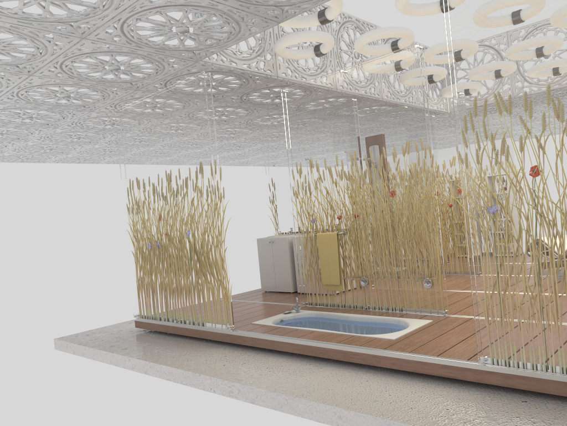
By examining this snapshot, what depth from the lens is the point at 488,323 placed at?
3.14 metres

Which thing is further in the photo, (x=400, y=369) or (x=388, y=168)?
(x=388, y=168)

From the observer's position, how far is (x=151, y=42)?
4525 millimetres

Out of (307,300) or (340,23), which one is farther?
(340,23)

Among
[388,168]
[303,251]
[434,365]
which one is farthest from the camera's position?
[303,251]

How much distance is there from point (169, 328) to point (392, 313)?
2526mm

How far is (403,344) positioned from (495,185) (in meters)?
1.49

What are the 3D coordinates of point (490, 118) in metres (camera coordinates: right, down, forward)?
(1.29, -0.58, 3.05)

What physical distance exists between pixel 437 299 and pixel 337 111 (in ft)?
7.30

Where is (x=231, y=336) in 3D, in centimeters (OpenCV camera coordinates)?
(-52, 123, 490)

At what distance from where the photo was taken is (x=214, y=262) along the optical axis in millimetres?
4978

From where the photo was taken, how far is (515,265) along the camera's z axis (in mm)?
3004

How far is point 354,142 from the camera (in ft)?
17.2

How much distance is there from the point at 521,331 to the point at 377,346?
115cm

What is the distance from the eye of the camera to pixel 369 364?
3.80 m

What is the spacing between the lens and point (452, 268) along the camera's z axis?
7190 mm

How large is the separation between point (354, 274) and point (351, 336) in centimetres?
118

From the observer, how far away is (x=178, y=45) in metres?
4.65

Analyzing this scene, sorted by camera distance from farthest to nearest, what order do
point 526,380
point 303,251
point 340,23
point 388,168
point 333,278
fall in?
point 340,23 → point 303,251 → point 333,278 → point 388,168 → point 526,380

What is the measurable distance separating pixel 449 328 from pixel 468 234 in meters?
1.34

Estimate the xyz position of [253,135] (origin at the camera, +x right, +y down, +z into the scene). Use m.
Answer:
(-0.62, -1.58, 10.03)

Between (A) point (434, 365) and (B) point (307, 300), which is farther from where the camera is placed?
(B) point (307, 300)

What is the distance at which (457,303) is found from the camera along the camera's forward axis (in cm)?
518
